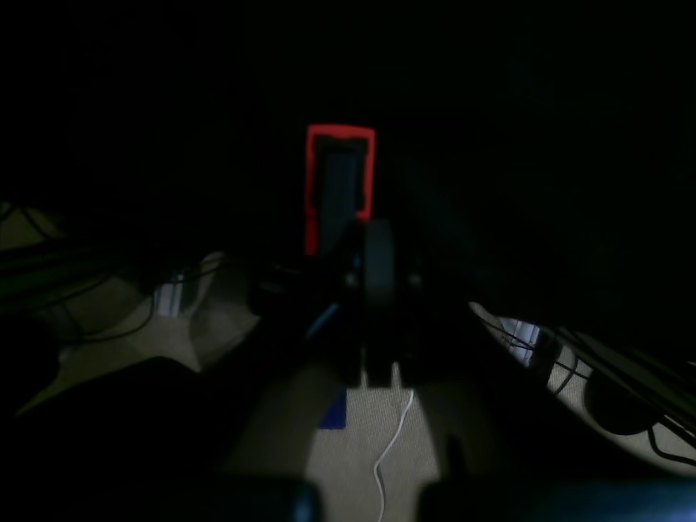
Who's farther from the camera here, the spot at (x=391, y=433) or the spot at (x=362, y=158)?
A: the spot at (x=362, y=158) B: the spot at (x=391, y=433)
Answer: B: the spot at (x=391, y=433)
Report the depth value at the spot at (x=405, y=446).
A: 39.7 inches B: 55.9 inches
Answer: A: 39.7 inches
How far does the camera sit from the red clamp near (x=339, y=145)?
A: 11.0 inches B: 6.2 inches
Answer: B: 6.2 inches
hey which is further back, the spot at (x=417, y=445) or the spot at (x=583, y=233)
A: the spot at (x=583, y=233) B: the spot at (x=417, y=445)
Answer: B: the spot at (x=417, y=445)
For my depth test, please say which of the spot at (x=380, y=475) and the spot at (x=447, y=241) is the farther object.
A: the spot at (x=447, y=241) B: the spot at (x=380, y=475)
Answer: B: the spot at (x=380, y=475)
What is the Euclidean distance between the spot at (x=380, y=475) and the red clamp near (x=339, y=145)?
A: 41.8 inches B: 66.1 inches C: 26.4 inches D: 16.7 inches
Answer: A: 41.8 inches
